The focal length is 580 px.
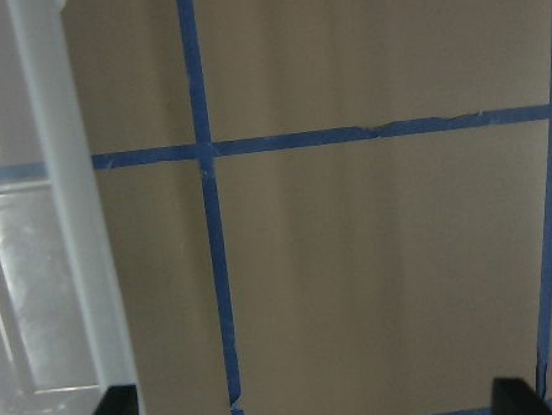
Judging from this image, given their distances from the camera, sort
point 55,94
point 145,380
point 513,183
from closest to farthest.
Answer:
point 55,94 < point 513,183 < point 145,380

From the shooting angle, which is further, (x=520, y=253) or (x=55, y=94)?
(x=520, y=253)

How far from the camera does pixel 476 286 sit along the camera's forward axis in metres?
0.432

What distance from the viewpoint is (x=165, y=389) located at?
0.439 metres

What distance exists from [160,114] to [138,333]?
161 millimetres

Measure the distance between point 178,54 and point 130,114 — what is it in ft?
0.162

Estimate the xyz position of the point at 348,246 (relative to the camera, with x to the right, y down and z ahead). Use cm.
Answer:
(5.1, 2.7, 41.2)

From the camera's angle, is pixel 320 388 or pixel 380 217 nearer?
pixel 380 217

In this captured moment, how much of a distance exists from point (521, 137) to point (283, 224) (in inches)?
6.82

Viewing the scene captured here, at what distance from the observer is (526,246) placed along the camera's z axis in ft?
1.393

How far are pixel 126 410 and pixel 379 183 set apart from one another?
29.1 centimetres

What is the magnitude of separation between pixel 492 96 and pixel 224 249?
208 mm

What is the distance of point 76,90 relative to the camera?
0.360 meters

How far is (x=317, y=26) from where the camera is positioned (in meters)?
0.360

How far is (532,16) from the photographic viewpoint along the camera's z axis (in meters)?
0.370

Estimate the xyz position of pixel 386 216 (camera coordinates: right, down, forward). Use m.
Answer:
(0.078, 0.006, 0.407)

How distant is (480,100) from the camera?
38.5cm

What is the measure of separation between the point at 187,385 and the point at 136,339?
0.179 ft

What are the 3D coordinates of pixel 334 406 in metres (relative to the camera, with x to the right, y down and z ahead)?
(0.045, 0.155, 0.458)

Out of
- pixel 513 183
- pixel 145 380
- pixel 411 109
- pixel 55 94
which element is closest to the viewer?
pixel 55 94

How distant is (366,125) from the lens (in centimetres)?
38.4

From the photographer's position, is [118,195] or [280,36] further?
[118,195]

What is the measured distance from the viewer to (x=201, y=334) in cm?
42.6
